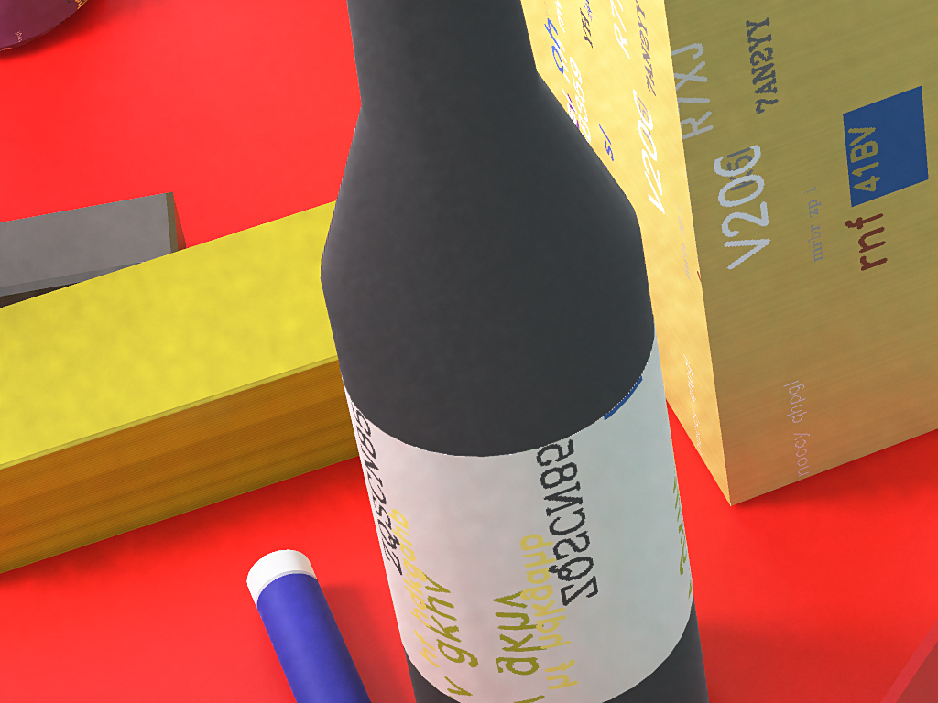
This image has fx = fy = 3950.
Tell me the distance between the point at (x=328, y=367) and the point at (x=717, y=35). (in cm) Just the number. 14.1
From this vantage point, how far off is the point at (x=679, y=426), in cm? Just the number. 88.4
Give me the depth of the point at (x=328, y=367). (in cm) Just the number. 86.9
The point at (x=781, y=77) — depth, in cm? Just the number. 78.7
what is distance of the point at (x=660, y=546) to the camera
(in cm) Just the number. 76.5
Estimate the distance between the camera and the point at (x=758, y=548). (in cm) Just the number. 85.5
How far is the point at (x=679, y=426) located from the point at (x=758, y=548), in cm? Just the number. 4.2
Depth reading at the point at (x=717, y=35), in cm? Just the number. 77.3
